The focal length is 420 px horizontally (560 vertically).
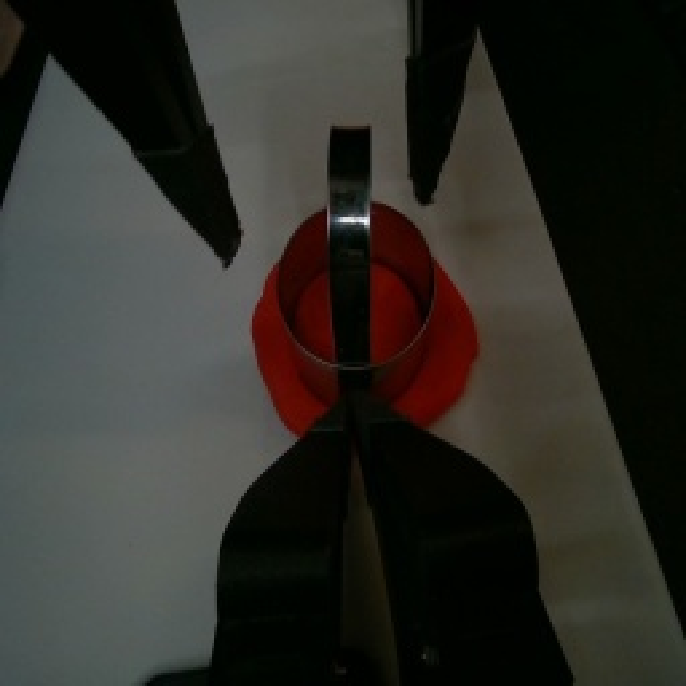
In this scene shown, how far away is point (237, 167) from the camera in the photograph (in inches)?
8.47

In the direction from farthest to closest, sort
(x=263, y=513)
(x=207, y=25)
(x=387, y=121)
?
(x=207, y=25) → (x=387, y=121) → (x=263, y=513)

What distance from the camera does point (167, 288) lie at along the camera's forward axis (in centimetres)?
18.9

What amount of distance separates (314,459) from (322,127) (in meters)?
0.164

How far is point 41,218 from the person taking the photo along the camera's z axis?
0.211 meters

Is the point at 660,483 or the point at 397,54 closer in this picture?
the point at 660,483

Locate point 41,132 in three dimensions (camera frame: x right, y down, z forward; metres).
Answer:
(-0.173, -0.091, 0.237)

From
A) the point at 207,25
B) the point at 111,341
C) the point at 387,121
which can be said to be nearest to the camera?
the point at 111,341

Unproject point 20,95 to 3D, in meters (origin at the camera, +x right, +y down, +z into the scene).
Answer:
(-0.196, -0.113, 0.251)

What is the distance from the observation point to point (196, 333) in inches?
7.03

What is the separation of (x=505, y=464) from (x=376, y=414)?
0.057 m

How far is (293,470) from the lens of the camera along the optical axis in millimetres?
93

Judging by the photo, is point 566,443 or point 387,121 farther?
point 387,121

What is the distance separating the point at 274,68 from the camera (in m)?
0.244

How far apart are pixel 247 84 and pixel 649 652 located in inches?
10.27

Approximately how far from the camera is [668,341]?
6.33 inches

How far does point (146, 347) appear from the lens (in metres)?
0.178

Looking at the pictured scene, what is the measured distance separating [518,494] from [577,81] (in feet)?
0.575

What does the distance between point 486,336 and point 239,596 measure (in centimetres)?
12.8

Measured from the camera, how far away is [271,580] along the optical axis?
0.230 ft

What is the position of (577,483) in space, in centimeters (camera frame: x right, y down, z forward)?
(8.1, 3.6, 14.4)

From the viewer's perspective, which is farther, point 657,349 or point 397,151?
point 397,151
